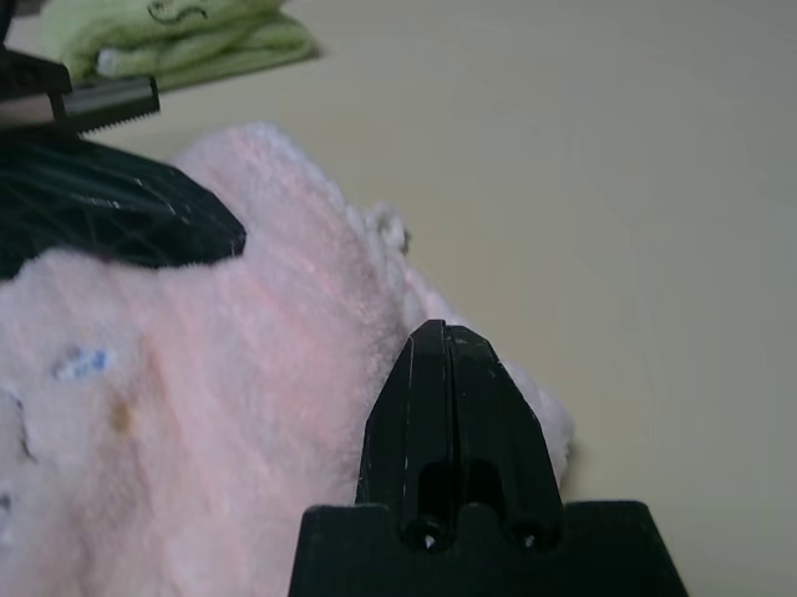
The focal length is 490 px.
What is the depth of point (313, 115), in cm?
30.2
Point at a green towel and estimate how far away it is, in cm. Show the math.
Pixel: (188, 37)
Edge pixels: (40, 46), (318, 46)
Apparent span = 318 - 40 = 278 px
True span ~ 18.8 cm
Depth = focal length * true span / apparent span = 490 * 18.8 / 278 = 33.1 cm
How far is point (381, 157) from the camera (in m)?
0.262
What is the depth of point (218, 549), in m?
0.089
